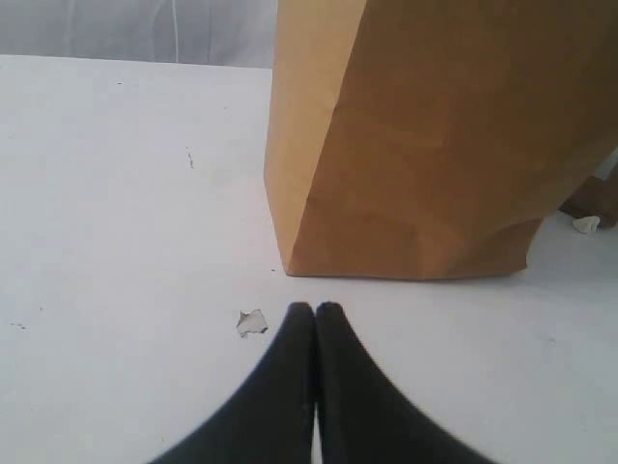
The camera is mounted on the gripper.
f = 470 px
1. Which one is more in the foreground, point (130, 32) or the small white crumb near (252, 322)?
the small white crumb near (252, 322)
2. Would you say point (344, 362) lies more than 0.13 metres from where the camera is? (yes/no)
no
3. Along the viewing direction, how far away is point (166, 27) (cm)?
about 72.8 centimetres
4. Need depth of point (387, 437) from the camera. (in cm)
about 6.5 centimetres
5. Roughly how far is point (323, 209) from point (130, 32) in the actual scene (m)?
about 0.543 metres
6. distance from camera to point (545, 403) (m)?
about 0.315 metres
